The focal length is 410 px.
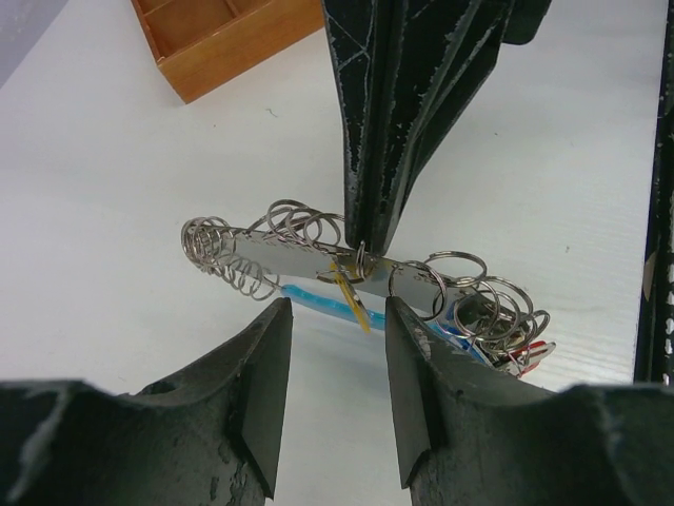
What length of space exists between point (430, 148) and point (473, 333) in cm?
6.9

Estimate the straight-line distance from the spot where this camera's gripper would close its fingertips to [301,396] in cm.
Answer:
14.4

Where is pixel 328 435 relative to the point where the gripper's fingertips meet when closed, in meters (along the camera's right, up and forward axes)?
(-0.007, -0.095, 0.106)

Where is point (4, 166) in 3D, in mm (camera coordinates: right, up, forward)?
(-367, 93, 441)

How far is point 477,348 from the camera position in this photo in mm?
156

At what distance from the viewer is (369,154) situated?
4.27 inches

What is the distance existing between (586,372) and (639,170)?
14.7cm

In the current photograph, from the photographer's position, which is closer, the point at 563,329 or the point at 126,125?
the point at 563,329

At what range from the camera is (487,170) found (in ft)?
1.004

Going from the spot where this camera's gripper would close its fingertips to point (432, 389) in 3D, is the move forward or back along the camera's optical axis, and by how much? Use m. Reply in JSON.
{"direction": "back", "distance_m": 0.075}

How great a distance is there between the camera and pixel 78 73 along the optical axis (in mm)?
481

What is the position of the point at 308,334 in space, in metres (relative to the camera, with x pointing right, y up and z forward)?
(-0.025, -0.057, 0.286)

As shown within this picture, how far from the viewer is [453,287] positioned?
14.3 cm

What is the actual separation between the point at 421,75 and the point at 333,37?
2.2 cm

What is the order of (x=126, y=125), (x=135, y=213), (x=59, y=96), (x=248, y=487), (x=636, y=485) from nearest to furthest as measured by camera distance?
(x=636, y=485) < (x=248, y=487) < (x=135, y=213) < (x=126, y=125) < (x=59, y=96)

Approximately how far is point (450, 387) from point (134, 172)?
401 mm

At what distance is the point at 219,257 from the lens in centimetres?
18.0

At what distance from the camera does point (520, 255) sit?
0.900ft

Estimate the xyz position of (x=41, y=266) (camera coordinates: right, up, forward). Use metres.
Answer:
(-0.275, -0.013, 0.370)

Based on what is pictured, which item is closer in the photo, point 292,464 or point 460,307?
point 460,307

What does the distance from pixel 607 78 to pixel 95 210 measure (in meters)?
0.453

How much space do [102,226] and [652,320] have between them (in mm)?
429

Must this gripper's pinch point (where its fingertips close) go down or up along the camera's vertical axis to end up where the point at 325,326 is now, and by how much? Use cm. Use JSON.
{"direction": "down", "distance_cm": 3.2}

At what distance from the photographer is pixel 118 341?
0.319 meters

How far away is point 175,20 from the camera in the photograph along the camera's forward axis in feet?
1.395

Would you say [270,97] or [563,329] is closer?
[563,329]

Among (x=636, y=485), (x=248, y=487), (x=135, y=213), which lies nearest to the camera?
(x=636, y=485)
